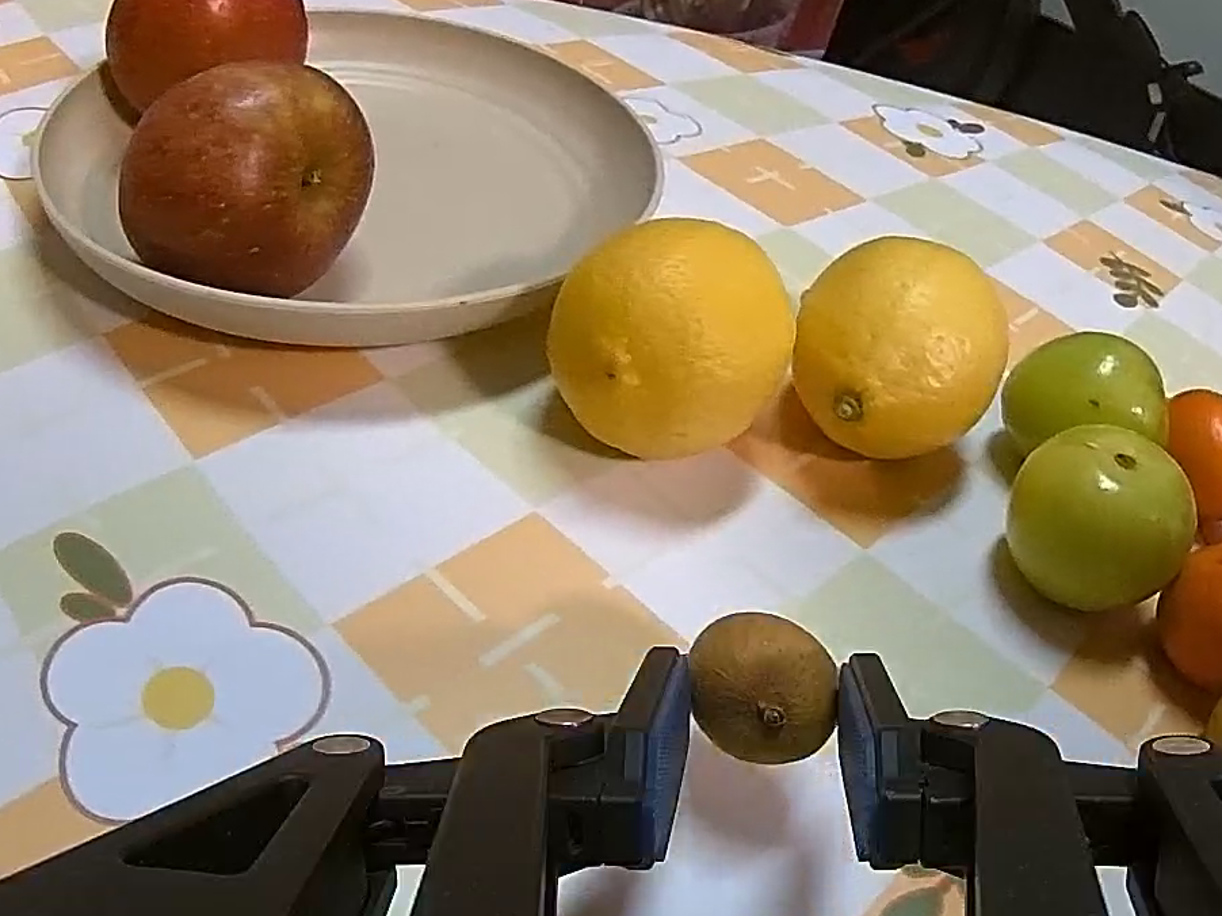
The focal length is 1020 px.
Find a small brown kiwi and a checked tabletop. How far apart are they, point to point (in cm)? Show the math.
Small brown kiwi: pixel (766, 686), depth ≈ 14.7 cm
Checked tabletop: pixel (454, 605), depth ≈ 19.9 cm
Gap across the image ≈ 6.3 cm
Depth gap = 19.9 − 14.7 = 5.2 cm
Straight-line distance = √(gap across the image² + depth gap²) = √(6.3² + 5.2²) = 8.2 cm
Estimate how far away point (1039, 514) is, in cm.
23.2
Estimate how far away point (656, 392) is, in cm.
21.6
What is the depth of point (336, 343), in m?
0.227
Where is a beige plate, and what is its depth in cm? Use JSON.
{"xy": [495, 171], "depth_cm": 31.8}
